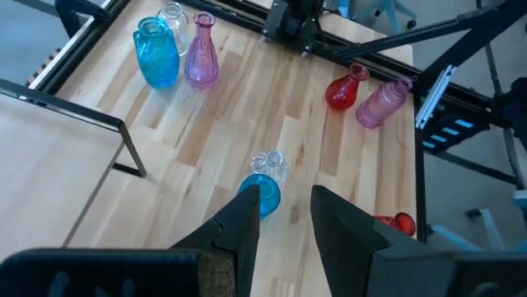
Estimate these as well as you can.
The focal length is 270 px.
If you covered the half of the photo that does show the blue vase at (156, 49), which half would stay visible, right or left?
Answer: Right.
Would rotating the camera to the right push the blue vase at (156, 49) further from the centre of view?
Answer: Yes.
